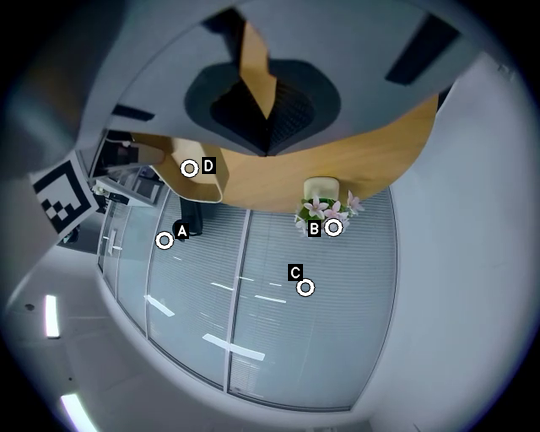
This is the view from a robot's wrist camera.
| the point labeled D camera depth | 205 millimeters |
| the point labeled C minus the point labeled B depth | 343 millimeters |
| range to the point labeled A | 1056 millimeters |
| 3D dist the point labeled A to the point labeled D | 1279 millimeters |
